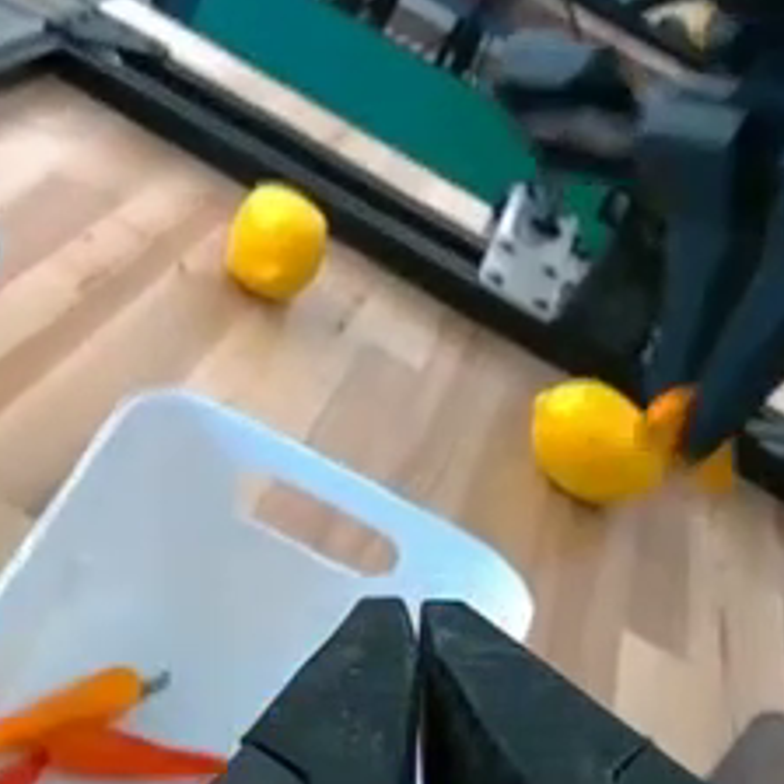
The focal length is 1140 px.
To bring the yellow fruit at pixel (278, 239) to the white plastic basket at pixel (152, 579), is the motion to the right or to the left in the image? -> Left
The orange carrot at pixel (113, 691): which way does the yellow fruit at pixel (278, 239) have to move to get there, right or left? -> Left
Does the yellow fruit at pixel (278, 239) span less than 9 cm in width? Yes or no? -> Yes
